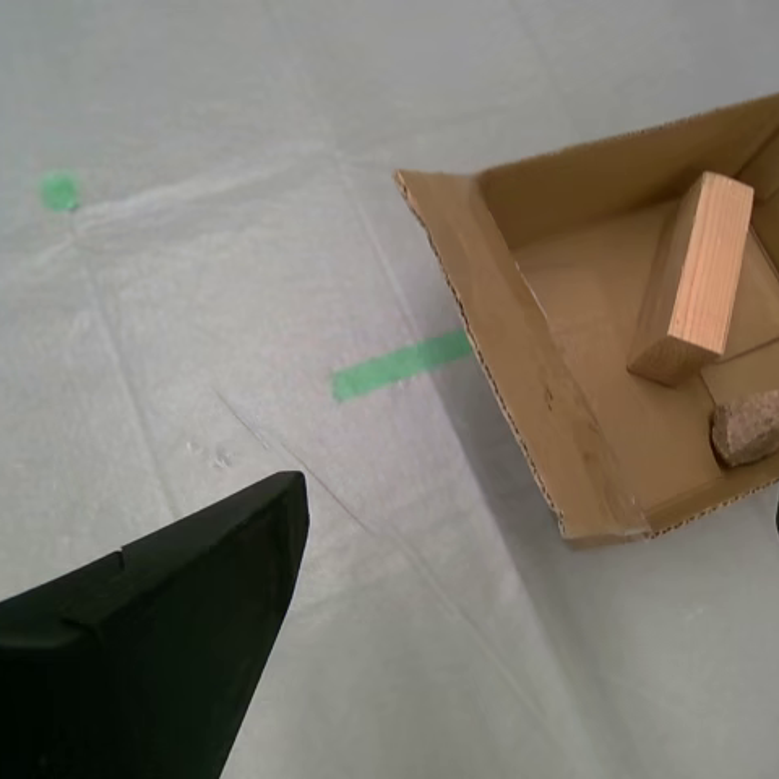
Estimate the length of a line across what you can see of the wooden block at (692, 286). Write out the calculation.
Physical span ≈ 14.0 cm
Edges: (668, 385), (721, 175)
Span in pixels = √((721 − 668)² + (385 − 175)²) = 217 px
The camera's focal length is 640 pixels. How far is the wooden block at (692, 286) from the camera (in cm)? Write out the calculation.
Distance from the camera = focal length × physical span / span in pixels = 640 × 14.0 / 217 = 41.3 cm
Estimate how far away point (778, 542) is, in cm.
41.6
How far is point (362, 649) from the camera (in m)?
0.35
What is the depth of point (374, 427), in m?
0.39
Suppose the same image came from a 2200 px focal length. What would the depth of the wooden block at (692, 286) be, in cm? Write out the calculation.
Distance from the camera = focal length × physical span / span in pixels = 2200 × 14.0 / 217 = 141.9 cm
